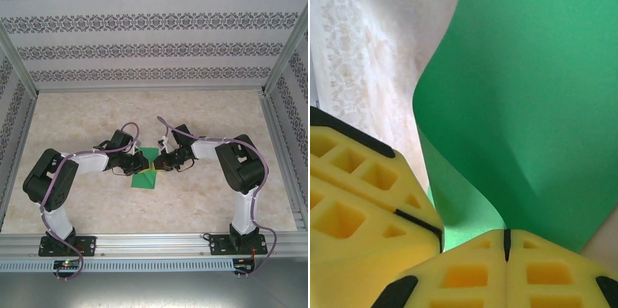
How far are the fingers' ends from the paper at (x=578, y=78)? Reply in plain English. Measured at the fingertips, my distance to the paper at (x=578, y=78) is 5.7cm.
